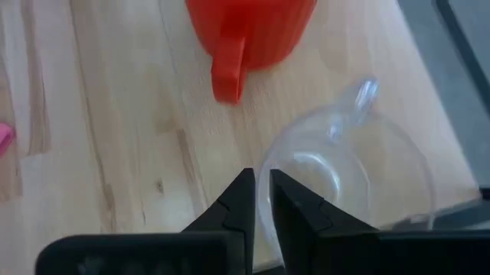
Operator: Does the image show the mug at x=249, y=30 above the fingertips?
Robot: Yes.
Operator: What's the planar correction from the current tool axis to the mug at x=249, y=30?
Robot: Left by 0.8 centimetres / up by 6.2 centimetres.
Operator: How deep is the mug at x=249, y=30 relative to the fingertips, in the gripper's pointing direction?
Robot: 4.2 centimetres.
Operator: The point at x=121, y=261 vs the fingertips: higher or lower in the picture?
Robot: Lower.
